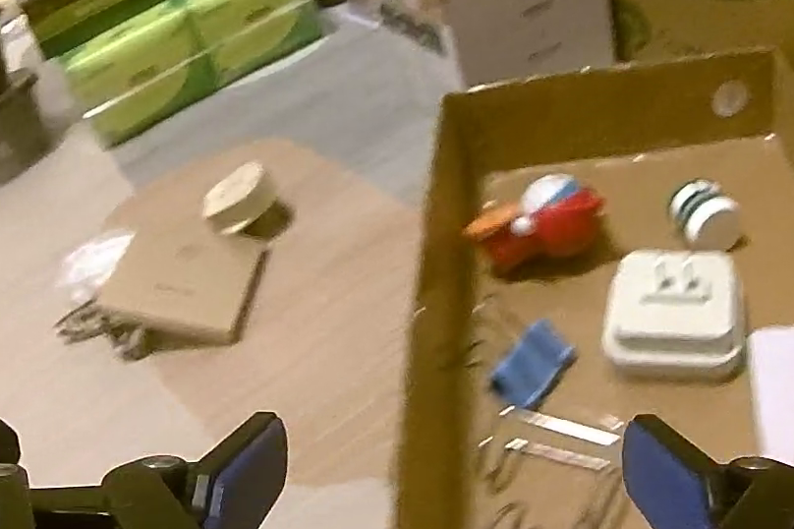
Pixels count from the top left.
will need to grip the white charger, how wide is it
Edge to edge, the white charger spans 63 millimeters.
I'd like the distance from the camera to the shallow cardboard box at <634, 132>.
The shallow cardboard box at <634, 132> is at a depth of 451 millimeters.
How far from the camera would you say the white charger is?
The white charger lies at roughly 317 millimeters from the camera.
